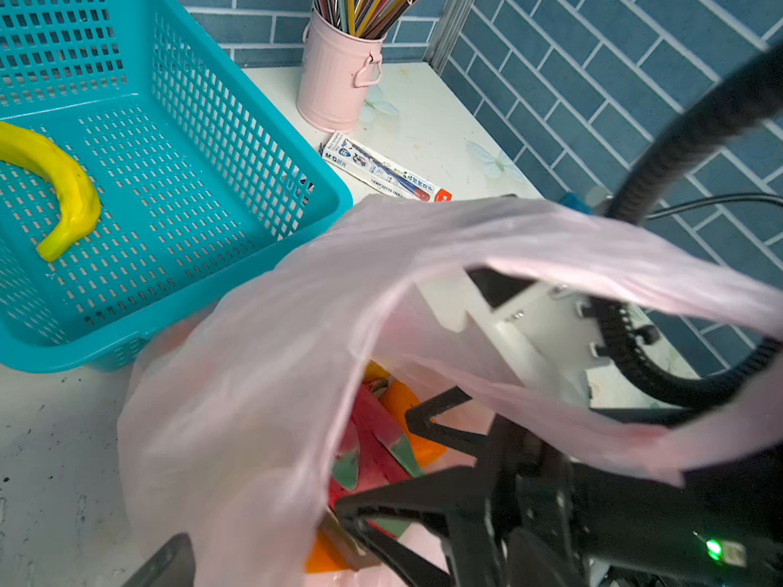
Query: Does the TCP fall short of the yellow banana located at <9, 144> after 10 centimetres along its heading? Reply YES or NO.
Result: YES.
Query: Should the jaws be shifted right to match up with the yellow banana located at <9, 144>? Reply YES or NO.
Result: NO.
